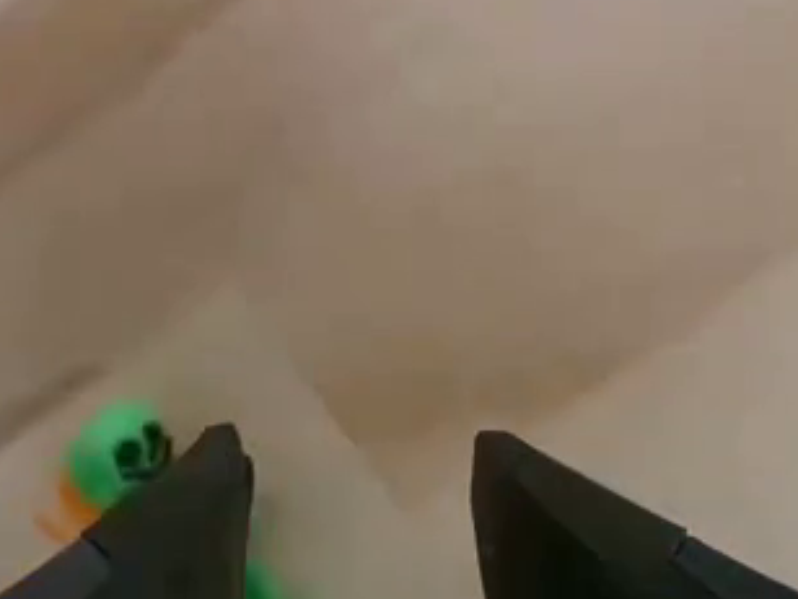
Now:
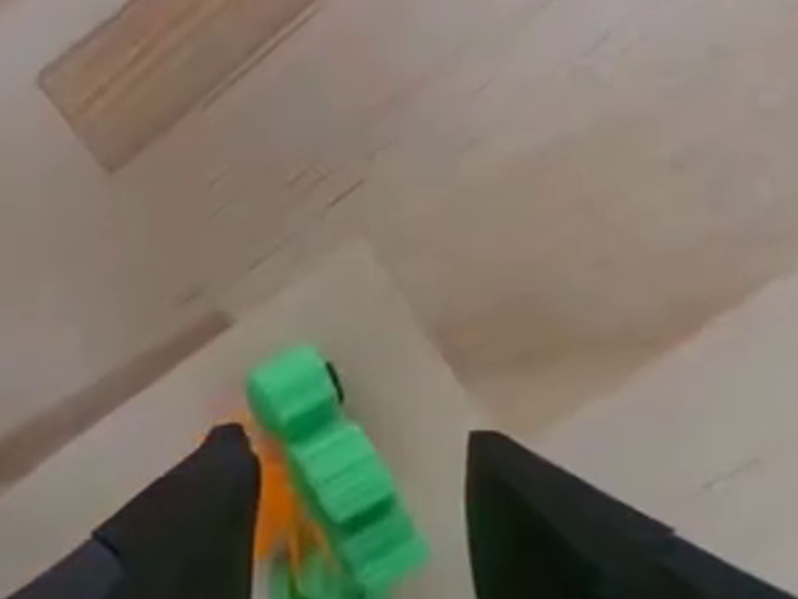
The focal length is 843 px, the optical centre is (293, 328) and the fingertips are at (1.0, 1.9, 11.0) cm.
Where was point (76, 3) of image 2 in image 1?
out of view
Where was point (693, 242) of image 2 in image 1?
[597, 286]
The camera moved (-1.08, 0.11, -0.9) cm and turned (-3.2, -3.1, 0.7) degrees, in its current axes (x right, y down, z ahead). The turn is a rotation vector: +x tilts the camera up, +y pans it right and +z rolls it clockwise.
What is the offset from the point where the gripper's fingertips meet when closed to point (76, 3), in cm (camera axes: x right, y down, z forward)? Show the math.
In image 1: out of view, so can't triangulate
Depth by eye ≈ 10.7 cm
Right of the camera = (x − centre x) × depth ÷ focal length = (76 − 293) × 10.7 ÷ 843 = -2.8 cm
Down from the camera = (y − centre y) × depth ÷ focal length = (3 − 328) × 10.7 ÷ 843 = -4.1 cm
Offset = (right, down, depth) − fingertips = (-2.8, -4.1, 10.7) − (1.0, 1.9, 11.0) = (-3.8, -6.0, -0.3) cm
If I closed now, would that point be between the fingertips? no
